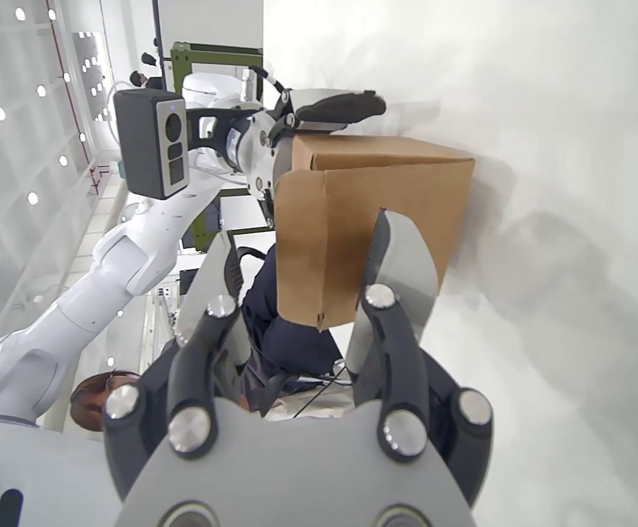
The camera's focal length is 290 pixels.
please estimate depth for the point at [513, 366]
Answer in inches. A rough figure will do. Roughly 6in.
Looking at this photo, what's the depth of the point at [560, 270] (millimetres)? Roughly 121mm.
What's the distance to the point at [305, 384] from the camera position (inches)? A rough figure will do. Roughly 35in.
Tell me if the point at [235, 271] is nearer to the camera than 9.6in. Yes.
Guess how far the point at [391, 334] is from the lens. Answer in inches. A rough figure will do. Roughly 3in.
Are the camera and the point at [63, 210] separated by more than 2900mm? Yes.
